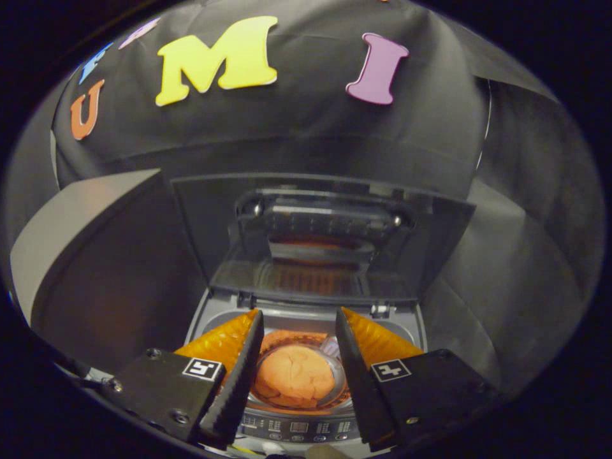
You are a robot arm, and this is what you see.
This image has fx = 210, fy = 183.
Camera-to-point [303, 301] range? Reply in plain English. Roughly 29.1 centimetres from the viewpoint.
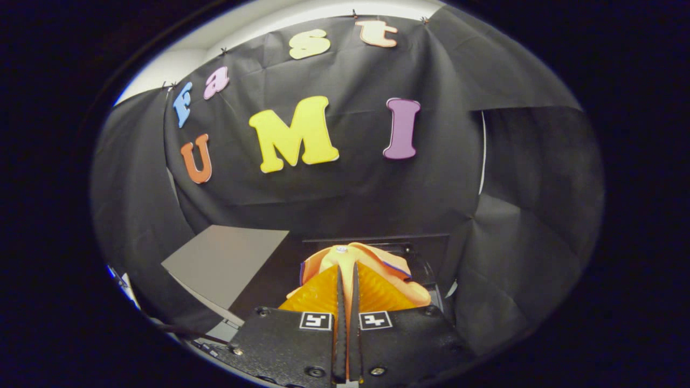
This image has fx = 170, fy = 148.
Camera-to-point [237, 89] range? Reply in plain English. Roughly 52.7 centimetres from the viewpoint.
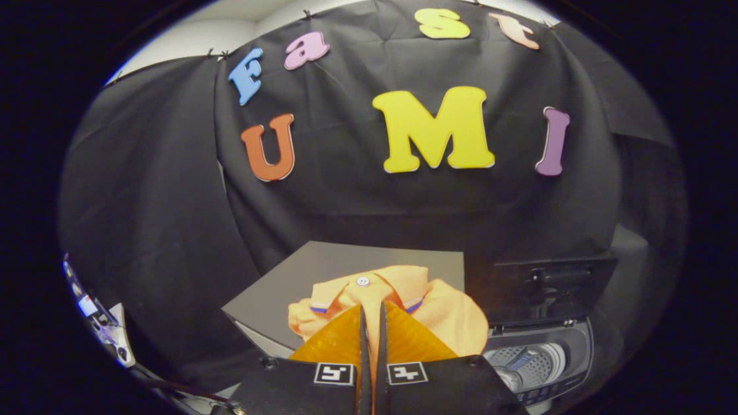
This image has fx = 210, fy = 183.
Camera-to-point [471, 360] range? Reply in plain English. Roughly 5.7 centimetres from the viewpoint.
